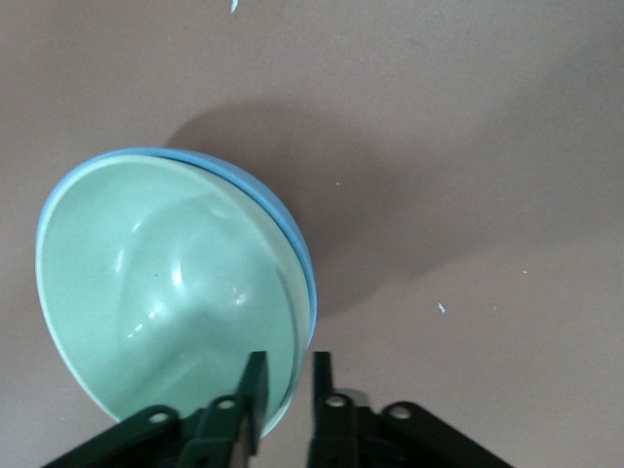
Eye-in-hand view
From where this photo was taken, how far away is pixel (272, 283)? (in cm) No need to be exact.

20 centimeters

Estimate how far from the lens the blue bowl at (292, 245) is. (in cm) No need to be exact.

16 centimeters

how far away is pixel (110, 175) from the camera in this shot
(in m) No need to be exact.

0.16 meters

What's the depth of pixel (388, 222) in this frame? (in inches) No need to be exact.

8 inches

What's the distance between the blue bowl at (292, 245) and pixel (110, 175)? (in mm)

81 millimeters

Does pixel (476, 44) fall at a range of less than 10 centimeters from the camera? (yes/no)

no

